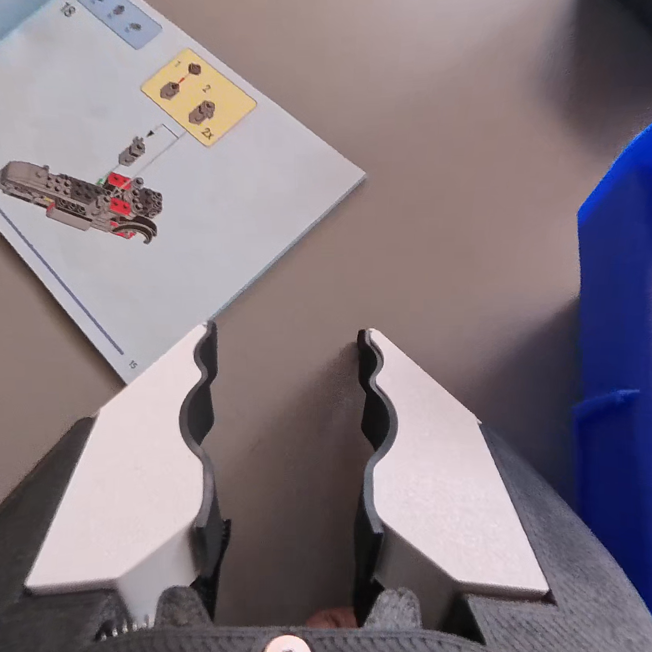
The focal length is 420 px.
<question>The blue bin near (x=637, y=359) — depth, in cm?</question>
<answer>10.2 cm</answer>
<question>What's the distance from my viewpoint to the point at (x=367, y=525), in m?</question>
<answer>0.071 m</answer>
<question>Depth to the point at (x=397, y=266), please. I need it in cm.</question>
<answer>16.7 cm</answer>
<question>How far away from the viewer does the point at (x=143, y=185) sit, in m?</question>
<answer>0.185 m</answer>
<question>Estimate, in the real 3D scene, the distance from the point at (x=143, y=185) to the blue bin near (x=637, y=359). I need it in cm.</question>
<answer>18.5 cm</answer>
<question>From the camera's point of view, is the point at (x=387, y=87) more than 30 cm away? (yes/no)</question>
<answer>no</answer>
